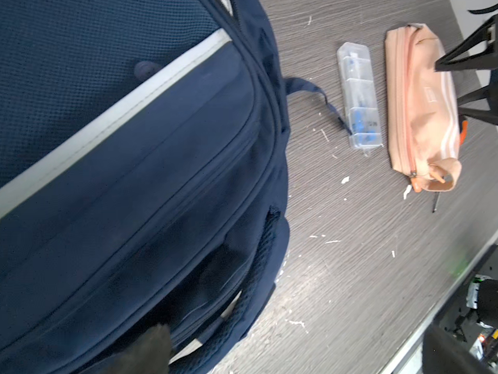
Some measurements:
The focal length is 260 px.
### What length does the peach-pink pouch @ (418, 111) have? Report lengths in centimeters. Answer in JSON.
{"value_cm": 23.0}

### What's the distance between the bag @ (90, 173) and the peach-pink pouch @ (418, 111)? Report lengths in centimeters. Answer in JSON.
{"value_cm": 38.9}

